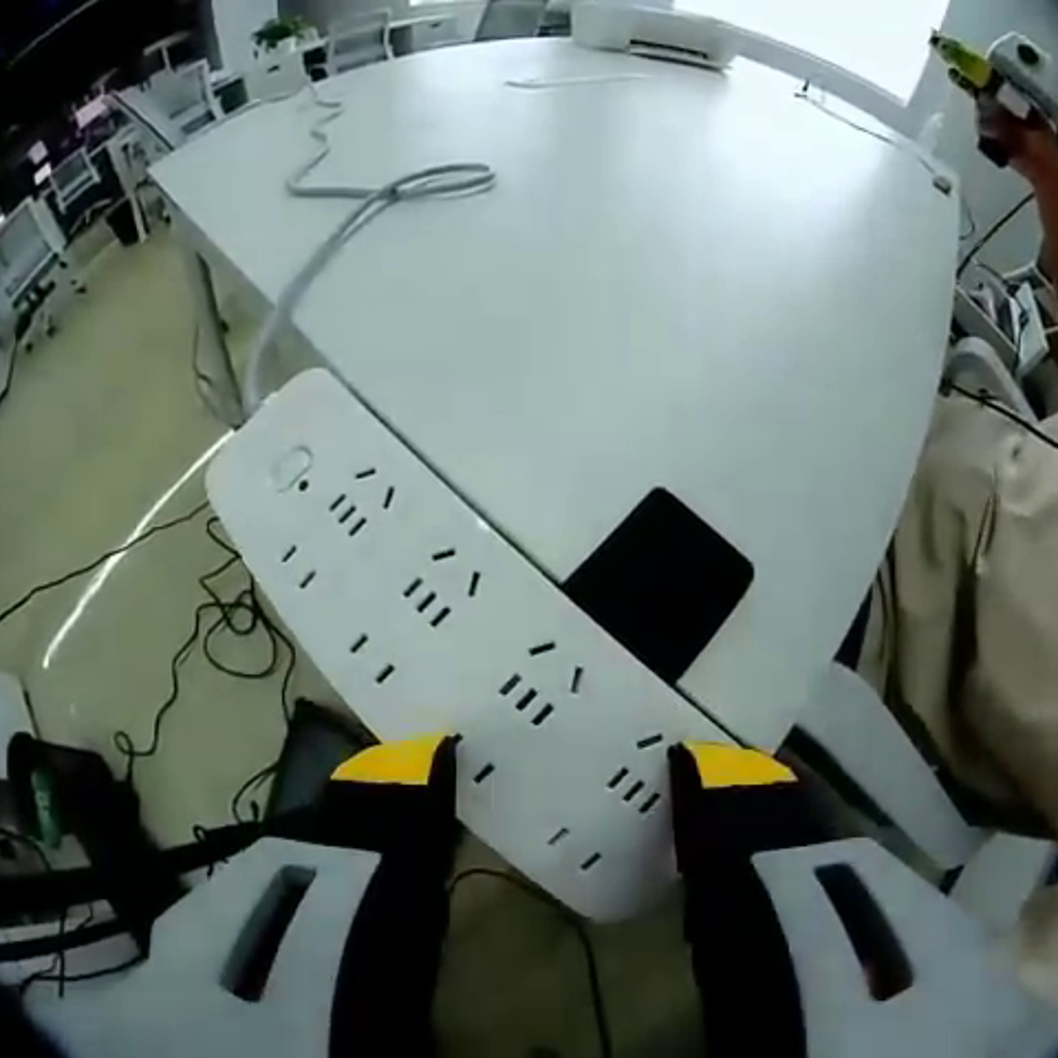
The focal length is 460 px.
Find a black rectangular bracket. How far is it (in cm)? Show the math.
Position in the image: (657, 580)
Opposite edges: (609, 535), (718, 631)
Apparent size = sqrt((718 - 609)^2 + (631 - 535)^2) = 145 px
True size: about 5.1 cm
Depth = focal length * true size / apparent size = 460 * 5.1 / 145 = 16.2 cm
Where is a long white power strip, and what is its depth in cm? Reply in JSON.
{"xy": [448, 629], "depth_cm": 13.3}
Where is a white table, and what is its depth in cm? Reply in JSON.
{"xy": [679, 287], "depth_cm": 21.8}
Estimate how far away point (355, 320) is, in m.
0.196
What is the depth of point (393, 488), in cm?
14.8
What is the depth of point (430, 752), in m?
0.096
